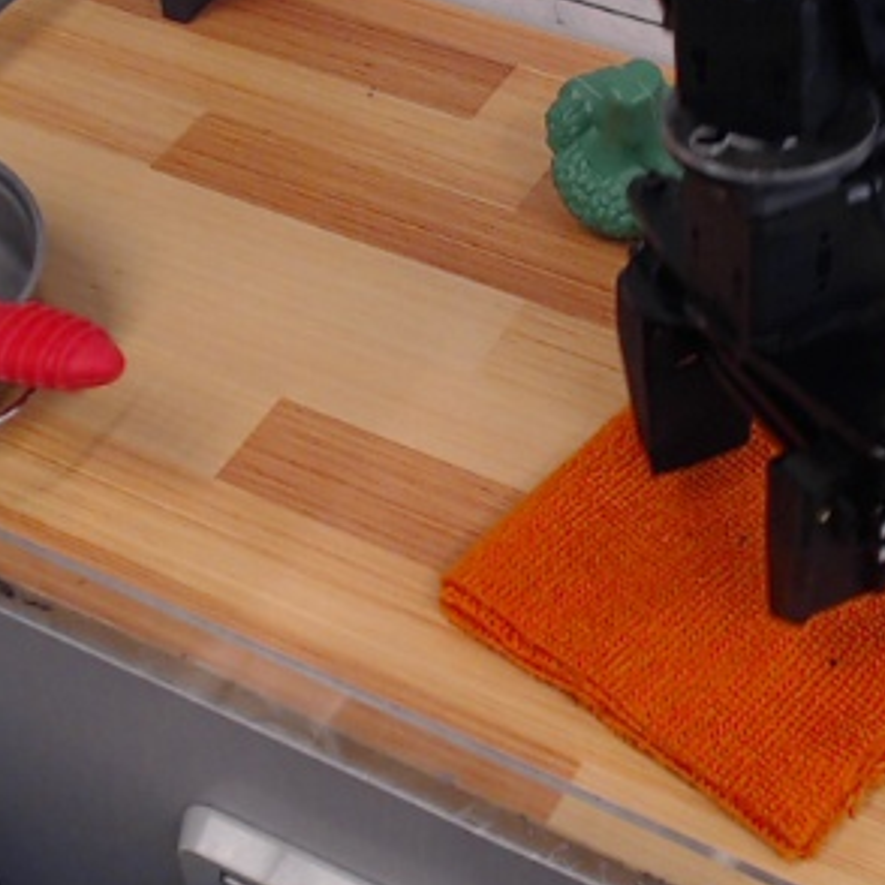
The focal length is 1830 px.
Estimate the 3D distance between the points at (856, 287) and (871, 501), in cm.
4.2
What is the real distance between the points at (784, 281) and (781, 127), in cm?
3.4
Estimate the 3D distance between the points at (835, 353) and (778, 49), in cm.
6.6
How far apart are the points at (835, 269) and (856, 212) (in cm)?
1.3
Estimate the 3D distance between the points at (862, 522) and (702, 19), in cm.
10.1
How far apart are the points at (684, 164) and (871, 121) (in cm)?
3.5
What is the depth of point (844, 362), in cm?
35.2
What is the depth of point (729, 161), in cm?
32.8
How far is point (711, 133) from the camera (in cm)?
33.6
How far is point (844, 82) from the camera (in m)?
0.332
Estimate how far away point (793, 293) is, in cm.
35.2
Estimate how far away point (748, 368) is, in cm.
38.1
